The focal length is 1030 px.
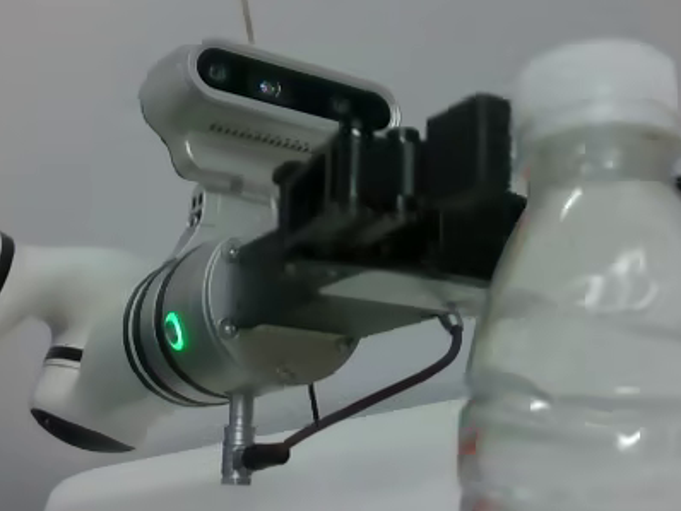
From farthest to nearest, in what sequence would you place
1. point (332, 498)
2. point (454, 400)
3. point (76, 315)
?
point (454, 400), point (332, 498), point (76, 315)

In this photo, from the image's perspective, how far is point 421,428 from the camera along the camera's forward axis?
760 millimetres

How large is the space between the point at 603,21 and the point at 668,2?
5.0cm

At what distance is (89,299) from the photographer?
1.365ft

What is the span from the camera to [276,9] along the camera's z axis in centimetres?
73.1

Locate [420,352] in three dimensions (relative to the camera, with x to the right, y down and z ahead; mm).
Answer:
(62, 76, 803)

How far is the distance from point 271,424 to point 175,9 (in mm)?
319

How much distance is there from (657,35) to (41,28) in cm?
44.0

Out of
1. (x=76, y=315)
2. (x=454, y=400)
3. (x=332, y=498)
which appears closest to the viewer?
(x=76, y=315)

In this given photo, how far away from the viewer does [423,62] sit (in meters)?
0.748

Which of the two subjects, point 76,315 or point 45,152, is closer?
point 76,315

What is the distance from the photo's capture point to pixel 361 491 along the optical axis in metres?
0.678

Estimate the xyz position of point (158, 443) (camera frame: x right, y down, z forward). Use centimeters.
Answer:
(-13.8, 14.3, 79.9)

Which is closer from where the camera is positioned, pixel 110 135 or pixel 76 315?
pixel 76 315

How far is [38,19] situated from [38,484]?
0.346m

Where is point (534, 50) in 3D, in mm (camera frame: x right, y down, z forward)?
(142, -150, 752)

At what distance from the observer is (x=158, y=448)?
800 millimetres

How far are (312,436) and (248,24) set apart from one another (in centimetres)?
30.2

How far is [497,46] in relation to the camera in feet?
2.458

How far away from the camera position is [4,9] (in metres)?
0.716

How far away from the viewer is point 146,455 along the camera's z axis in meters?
0.797

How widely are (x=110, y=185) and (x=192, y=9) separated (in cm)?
13.9
